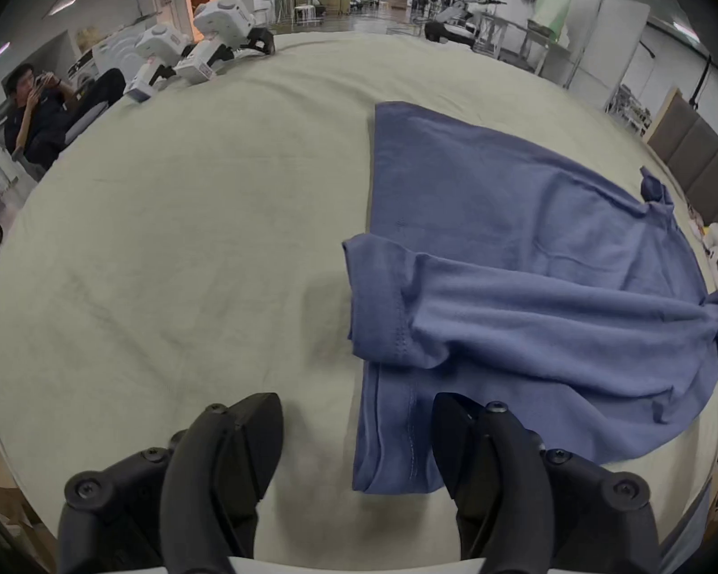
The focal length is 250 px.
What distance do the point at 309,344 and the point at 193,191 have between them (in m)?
0.164

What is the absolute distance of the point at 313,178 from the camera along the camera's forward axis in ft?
0.590

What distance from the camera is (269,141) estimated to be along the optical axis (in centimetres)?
20.4

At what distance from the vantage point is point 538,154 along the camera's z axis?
0.228 metres

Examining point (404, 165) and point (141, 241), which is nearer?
point (141, 241)

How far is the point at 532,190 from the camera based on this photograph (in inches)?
7.92

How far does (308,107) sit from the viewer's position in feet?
0.783

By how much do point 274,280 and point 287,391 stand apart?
0.062 m

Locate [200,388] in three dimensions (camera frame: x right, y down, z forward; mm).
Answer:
(-84, 54, 112)

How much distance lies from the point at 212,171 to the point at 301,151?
82 mm

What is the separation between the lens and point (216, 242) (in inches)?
5.95

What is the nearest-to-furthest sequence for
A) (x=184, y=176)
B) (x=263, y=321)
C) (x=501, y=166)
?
(x=263, y=321) < (x=184, y=176) < (x=501, y=166)

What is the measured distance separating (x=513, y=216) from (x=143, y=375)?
29.8cm

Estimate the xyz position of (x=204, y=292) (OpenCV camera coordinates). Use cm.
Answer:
(-9.3, 0.3, 13.5)

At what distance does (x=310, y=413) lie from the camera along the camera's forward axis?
0.378 feet

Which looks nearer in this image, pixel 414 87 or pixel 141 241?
pixel 141 241

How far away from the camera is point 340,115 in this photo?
22.9 centimetres

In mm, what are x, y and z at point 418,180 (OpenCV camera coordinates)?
(50, -90, 199)

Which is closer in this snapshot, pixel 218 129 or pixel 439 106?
pixel 218 129

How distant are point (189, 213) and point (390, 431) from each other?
20.2cm

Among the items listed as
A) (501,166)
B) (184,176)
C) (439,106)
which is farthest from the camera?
(439,106)

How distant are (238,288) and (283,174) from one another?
100 mm

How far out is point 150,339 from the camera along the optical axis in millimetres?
120
